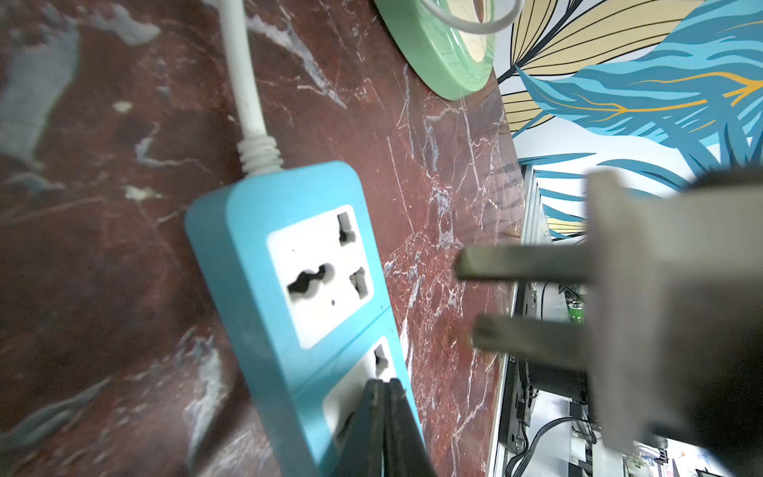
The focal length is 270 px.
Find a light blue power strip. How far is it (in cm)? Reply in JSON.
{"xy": [234, 217], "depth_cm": 6.5}
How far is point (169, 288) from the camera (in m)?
0.08
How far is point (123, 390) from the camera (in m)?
0.07
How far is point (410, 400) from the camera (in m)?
0.11
